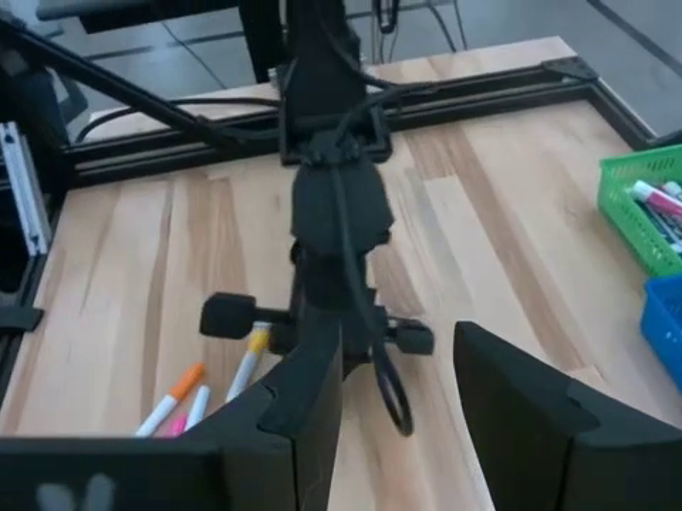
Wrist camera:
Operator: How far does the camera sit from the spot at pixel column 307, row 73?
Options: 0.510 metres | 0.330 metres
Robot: 0.330 metres
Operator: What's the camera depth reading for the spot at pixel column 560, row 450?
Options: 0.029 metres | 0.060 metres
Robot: 0.060 metres
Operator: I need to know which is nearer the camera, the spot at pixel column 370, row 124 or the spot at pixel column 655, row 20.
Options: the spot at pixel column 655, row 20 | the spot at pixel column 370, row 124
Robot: the spot at pixel column 370, row 124
